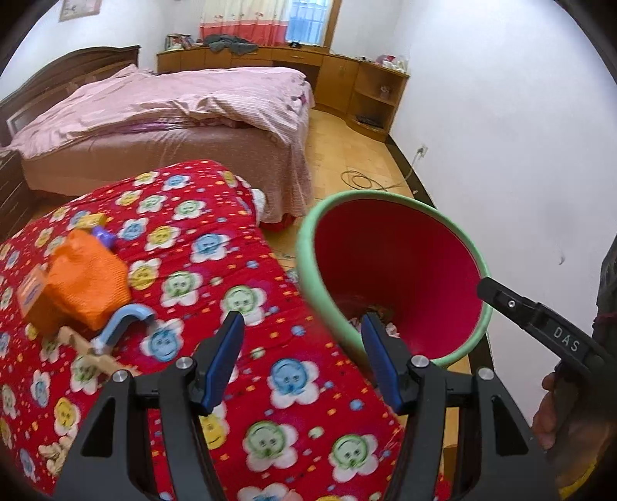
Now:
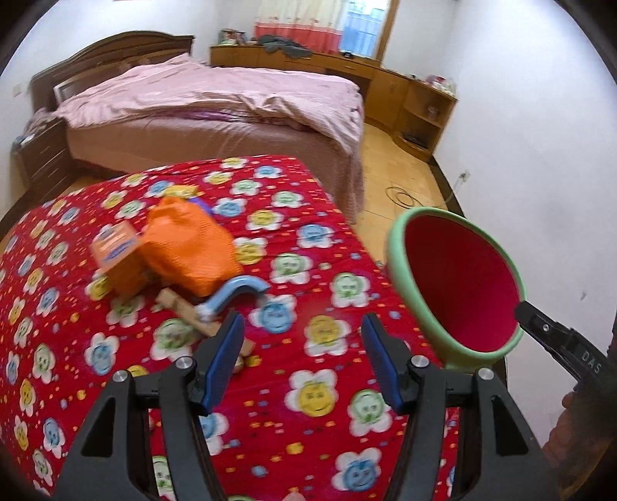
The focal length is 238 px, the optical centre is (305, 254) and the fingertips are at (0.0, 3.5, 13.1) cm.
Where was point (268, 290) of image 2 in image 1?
[154, 316]
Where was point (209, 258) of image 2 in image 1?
[98, 291]
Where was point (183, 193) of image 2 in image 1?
[91, 223]
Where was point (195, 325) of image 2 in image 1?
[91, 359]
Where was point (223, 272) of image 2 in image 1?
[110, 303]
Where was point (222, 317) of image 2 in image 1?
[118, 348]
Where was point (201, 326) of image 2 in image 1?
[95, 359]
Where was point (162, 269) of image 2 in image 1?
[64, 308]
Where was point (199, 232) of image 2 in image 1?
[88, 267]
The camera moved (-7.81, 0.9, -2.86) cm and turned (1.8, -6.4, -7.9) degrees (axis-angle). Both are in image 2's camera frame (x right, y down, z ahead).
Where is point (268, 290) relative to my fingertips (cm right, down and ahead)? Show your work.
In image 1: (154, 316)
Lens distortion: too large to triangulate
Depth by eye ≈ 20.7 cm
Right of the camera = (x − centre x) × depth / focal length = (268 − 305) × 20.7 / 238 = -3.2 cm
Down from the camera = (y − centre y) × depth / focal length = (290 − 254) × 20.7 / 238 = 3.1 cm
From the fingertips = (right, down, depth) − fingertips = (-3.2, 3.1, 20.7) − (0.0, 3.5, 13.1) = (-3.2, -0.4, 7.6) cm
If I closed now, would that point be between the fingertips? no
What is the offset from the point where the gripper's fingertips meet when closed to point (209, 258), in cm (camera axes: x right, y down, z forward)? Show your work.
In image 1: (98, 291)
Lens distortion: too large to triangulate
Depth by eye ≈ 18.1 cm
Right of the camera ≈ -7.7 cm
Down from the camera ≈ 0.3 cm
From the fingertips = (right, down, depth) − fingertips = (-7.7, 0.3, 18.1) − (0.0, 3.5, 13.1) = (-7.7, -3.2, 5.0) cm
If I closed now, would that point be between the fingertips? no
